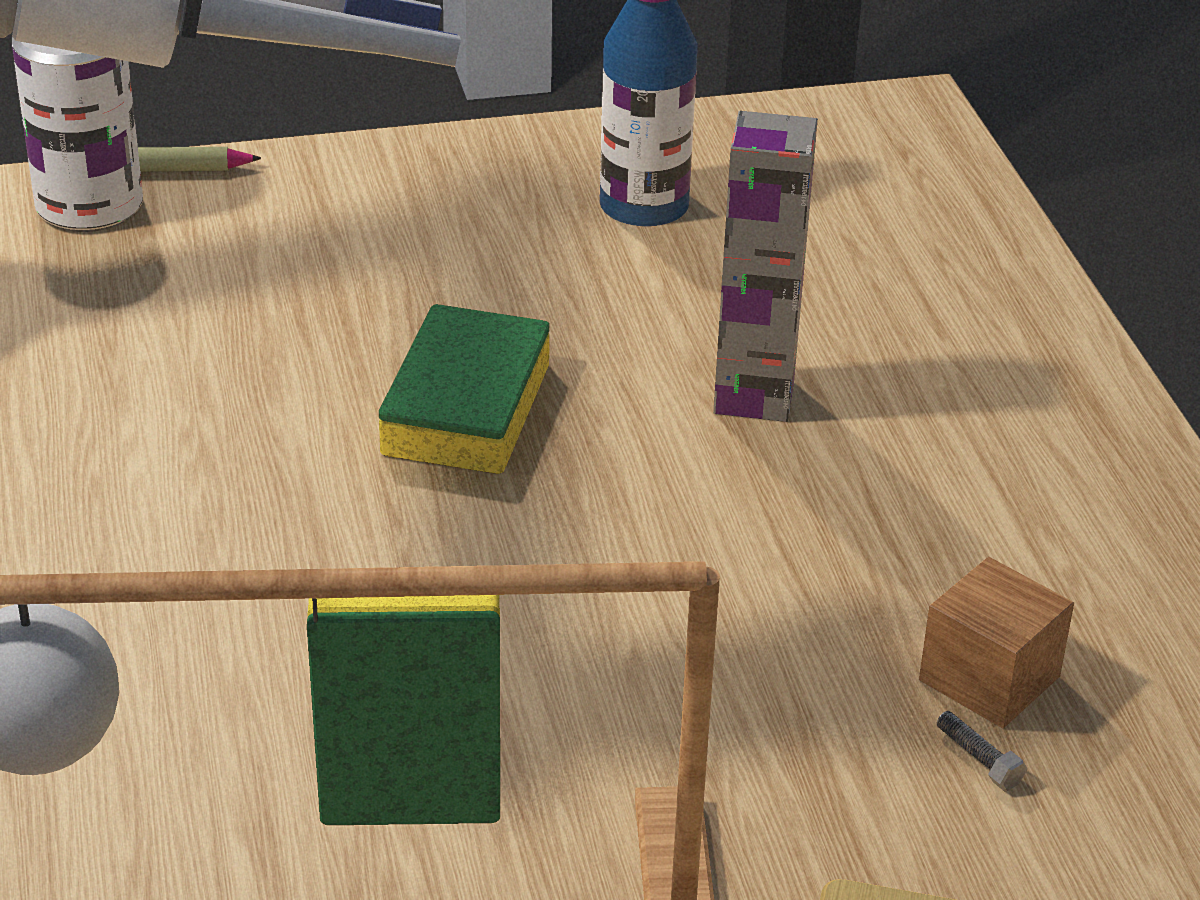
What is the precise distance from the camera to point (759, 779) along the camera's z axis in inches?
44.68

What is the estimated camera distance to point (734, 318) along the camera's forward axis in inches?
51.73

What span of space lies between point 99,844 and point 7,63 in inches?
94.77

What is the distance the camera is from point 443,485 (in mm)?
1301

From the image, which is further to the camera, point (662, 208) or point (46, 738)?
point (662, 208)

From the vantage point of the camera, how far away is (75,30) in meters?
0.941

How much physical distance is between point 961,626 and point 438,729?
0.298 m

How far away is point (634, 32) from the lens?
4.709 ft

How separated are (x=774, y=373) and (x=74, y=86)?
0.446 metres

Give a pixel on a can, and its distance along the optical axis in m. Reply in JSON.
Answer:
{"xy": [79, 136], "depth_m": 1.441}

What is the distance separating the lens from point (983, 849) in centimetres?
110.3

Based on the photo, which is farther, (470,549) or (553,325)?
(553,325)

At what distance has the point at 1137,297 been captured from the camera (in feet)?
9.634

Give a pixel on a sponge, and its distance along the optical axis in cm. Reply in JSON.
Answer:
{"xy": [406, 709], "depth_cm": 96.4}

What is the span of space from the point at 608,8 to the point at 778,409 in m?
2.225

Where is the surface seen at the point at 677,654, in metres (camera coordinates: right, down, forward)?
(0.038, 0.101, 1.201)

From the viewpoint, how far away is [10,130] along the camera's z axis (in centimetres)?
318.1

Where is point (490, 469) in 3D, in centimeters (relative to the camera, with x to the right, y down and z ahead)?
(-5.9, 1.0, 130.6)

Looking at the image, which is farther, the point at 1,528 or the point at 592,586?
the point at 1,528
